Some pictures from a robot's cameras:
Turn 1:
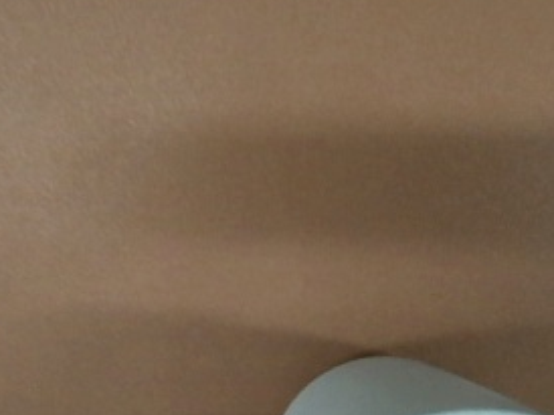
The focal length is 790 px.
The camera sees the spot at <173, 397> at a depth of 8.2 in.
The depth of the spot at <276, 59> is 8.1 in.
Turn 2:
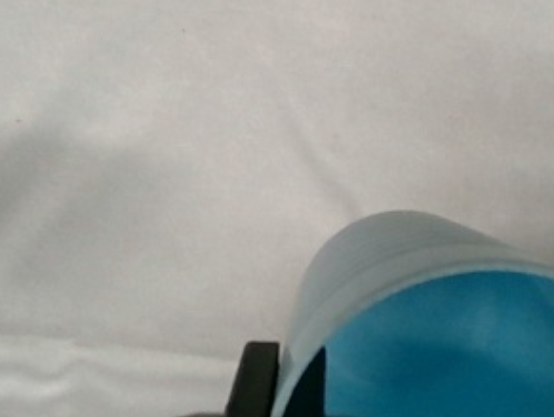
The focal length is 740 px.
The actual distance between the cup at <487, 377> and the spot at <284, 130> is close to 9.8 in.
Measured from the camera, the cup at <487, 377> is 7.6 in away.
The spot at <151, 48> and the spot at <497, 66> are 7.9 in apart.
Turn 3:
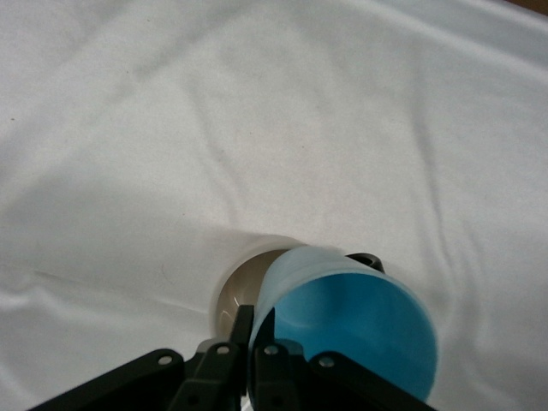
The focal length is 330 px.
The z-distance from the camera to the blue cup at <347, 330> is 7.4 in.
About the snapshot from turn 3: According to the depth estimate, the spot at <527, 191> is 11.8 in from the camera.
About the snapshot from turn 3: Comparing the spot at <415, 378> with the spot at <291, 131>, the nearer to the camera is the spot at <415, 378>.
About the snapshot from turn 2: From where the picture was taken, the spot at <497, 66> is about 16.7 in away.
